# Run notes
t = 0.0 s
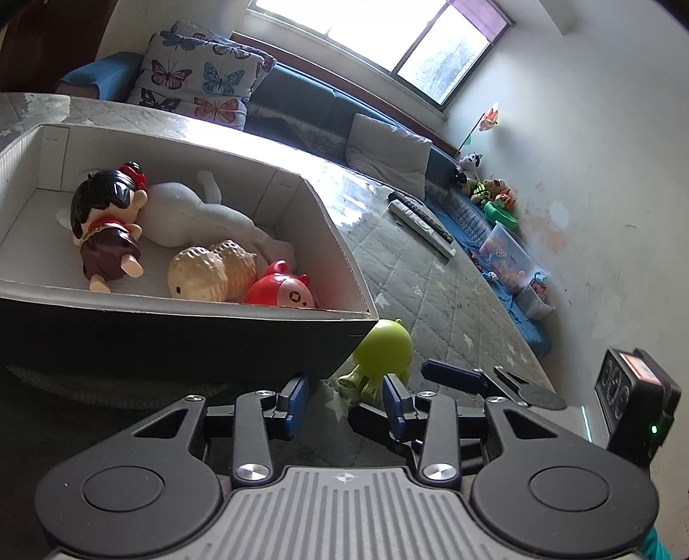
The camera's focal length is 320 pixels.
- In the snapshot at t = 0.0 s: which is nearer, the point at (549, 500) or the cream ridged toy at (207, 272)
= point at (549, 500)
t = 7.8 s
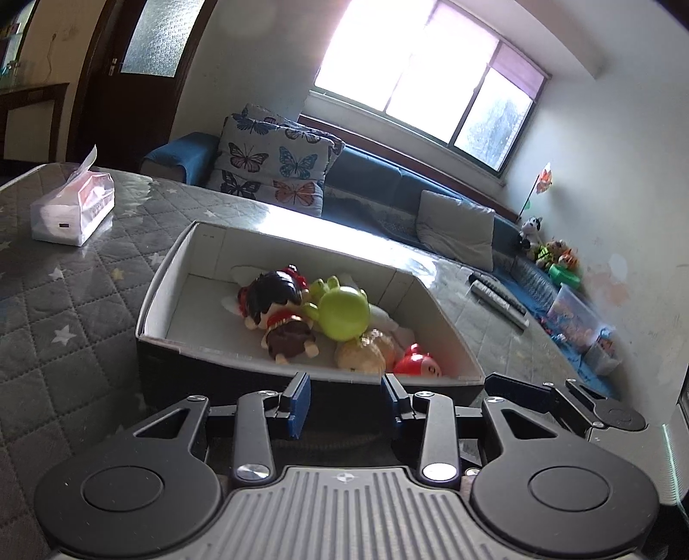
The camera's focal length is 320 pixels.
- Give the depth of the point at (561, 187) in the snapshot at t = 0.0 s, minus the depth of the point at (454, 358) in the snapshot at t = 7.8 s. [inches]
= 55.8
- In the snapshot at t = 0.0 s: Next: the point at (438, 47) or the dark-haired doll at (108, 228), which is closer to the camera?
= dark-haired doll at (108, 228)
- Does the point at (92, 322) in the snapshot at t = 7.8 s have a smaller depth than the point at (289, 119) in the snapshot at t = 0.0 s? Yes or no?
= Yes
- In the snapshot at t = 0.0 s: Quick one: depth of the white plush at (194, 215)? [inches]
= 8.4
